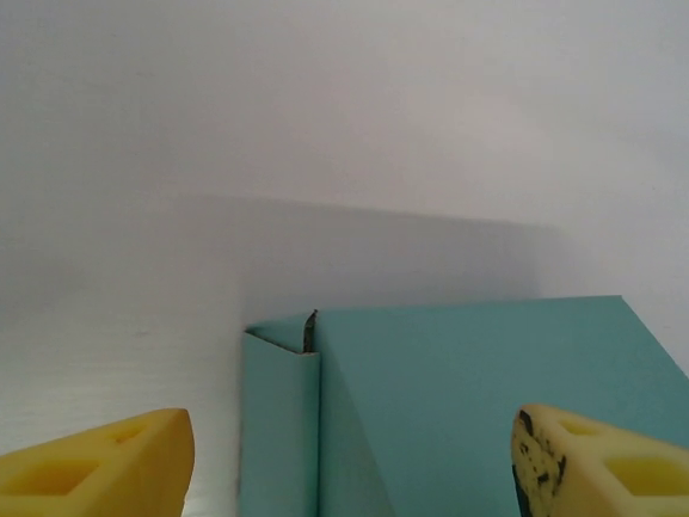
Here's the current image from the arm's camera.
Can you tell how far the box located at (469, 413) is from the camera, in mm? The box located at (469, 413) sits about 125 mm away.
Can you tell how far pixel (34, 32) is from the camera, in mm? Pixel (34, 32) sits about 116 mm away.
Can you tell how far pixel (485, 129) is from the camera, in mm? Pixel (485, 129) sits about 197 mm away.
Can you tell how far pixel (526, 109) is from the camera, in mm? Pixel (526, 109) sits about 210 mm away.
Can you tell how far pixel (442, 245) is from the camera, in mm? Pixel (442, 245) sits about 187 mm away.
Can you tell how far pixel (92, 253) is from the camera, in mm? Pixel (92, 253) sits about 124 mm away.
